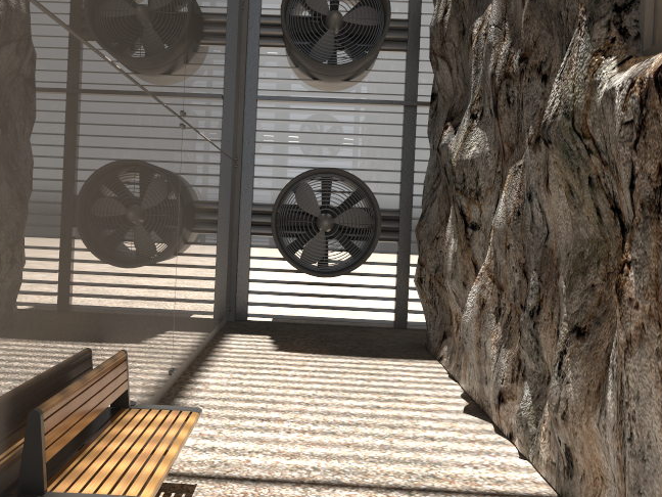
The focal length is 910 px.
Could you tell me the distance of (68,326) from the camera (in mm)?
4642

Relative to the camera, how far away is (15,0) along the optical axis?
3560mm

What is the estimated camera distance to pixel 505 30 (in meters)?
8.12

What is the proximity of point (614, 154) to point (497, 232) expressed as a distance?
3092mm

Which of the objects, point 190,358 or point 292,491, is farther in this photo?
point 190,358

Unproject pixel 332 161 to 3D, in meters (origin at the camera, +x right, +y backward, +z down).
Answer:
(0.02, -14.66, -1.41)

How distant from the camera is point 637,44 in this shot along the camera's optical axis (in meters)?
5.00

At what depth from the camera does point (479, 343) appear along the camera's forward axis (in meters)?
8.08

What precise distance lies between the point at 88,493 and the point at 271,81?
37.5 feet

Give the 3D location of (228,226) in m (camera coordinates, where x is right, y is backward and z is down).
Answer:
(-1.54, -13.48, -0.33)

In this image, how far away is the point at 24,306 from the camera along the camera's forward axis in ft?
12.7

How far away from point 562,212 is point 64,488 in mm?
3733

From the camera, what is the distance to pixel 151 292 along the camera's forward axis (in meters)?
7.10

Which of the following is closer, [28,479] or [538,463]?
[28,479]

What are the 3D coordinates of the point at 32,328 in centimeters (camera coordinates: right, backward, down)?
(-135, -401, 36)

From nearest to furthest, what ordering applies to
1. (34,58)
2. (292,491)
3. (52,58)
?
(34,58)
(52,58)
(292,491)

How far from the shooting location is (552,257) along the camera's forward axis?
255 inches

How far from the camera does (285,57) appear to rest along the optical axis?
14.6 metres

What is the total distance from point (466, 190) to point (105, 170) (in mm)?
4473

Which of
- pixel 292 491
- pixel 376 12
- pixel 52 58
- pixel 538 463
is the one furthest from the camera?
pixel 376 12

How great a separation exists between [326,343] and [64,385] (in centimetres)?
791

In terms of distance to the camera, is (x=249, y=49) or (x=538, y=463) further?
(x=249, y=49)

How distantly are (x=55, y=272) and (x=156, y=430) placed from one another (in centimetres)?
120
